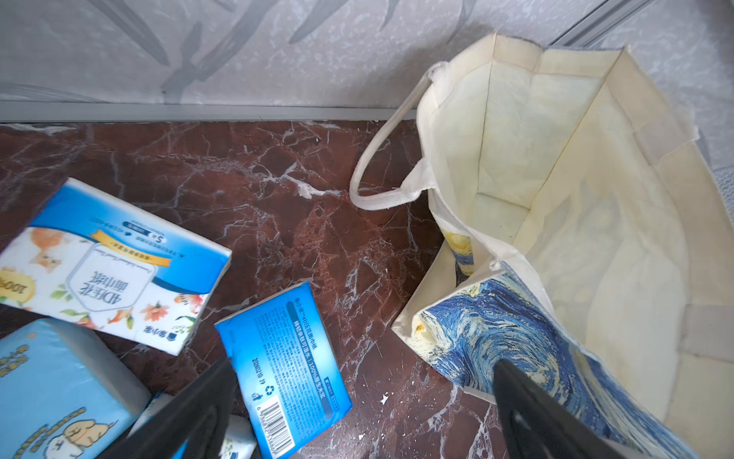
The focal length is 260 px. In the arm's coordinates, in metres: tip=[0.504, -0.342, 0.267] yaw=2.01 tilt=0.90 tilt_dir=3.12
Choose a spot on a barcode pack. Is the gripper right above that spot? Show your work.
Barcode pack: pixel (282, 365)
Where the gripper would land: (275, 338)
Gap right in the picture: about 0.009 m
Gap up in the picture: about -0.022 m
Picture right, in the arm's axes = (cos(yaw), sin(yaw)) = (cos(2.01), sin(2.01)) = (-0.425, 0.905)
Picture up, in the arm's axes = (-sin(yaw), cos(yaw)) = (-0.905, -0.425)
Move = gap right * picture right + gap up * picture up = 0.009 * (-0.425, 0.905) + (-0.022) * (-0.905, -0.425) = (0.016, 0.017) m
Goal = tip + move = (0.504, -0.342) + (0.016, 0.017) = (0.520, -0.325) m
Distance to move = sqrt(0.016^2 + 0.017^2) = 0.023 m
Lined up (within 0.02 m)? 0.023 >= 0.02, so no
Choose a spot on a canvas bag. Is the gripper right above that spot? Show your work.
Canvas bag: pixel (556, 159)
Where the gripper would land: (275, 338)
Gap right in the picture: about 0.371 m
Gap up in the picture: about 0.231 m
Picture right, in the arm's axes = (cos(yaw), sin(yaw)) = (cos(2.01), sin(2.01)) = (-0.425, 0.905)
Picture up, in the arm's axes = (-sin(yaw), cos(yaw)) = (-0.905, -0.425)
Move = gap right * picture right + gap up * picture up = 0.371 * (-0.425, 0.905) + 0.231 * (-0.905, -0.425) = (-0.367, 0.238) m
Goal = tip + move = (0.504, -0.342) + (-0.367, 0.238) = (0.137, -0.104) m
Distance to move = sqrt((-0.367)^2 + 0.238^2) = 0.437 m
Lined up (within 0.02 m)? 0.437 >= 0.02, so no
